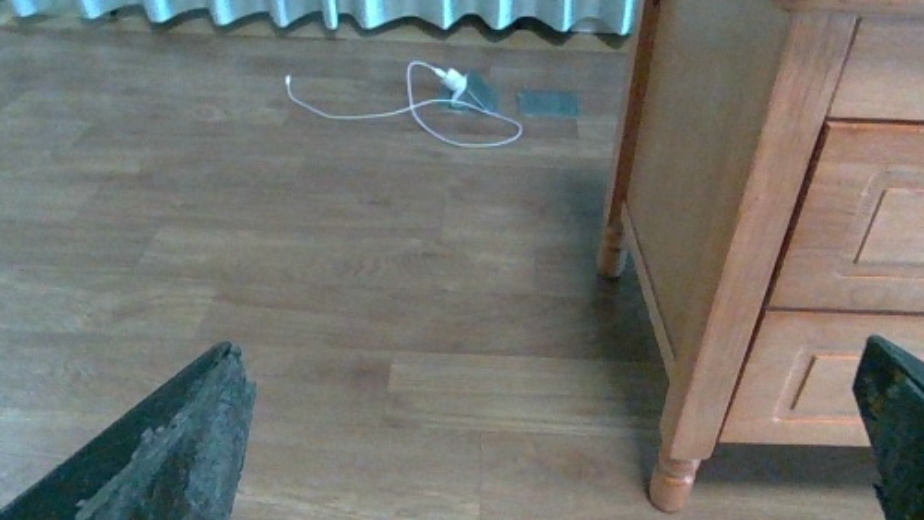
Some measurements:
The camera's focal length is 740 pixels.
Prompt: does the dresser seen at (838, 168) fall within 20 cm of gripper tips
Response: no

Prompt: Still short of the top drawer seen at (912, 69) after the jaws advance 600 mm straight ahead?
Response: no

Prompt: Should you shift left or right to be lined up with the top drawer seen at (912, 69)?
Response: right

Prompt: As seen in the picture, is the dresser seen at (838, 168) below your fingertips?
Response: no

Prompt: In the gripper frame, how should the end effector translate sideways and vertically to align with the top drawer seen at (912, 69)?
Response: right 24.7 cm / down 6.6 cm

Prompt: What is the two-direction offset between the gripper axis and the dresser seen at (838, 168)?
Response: right 22.2 cm / down 13.3 cm

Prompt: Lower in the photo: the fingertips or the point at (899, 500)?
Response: the point at (899, 500)

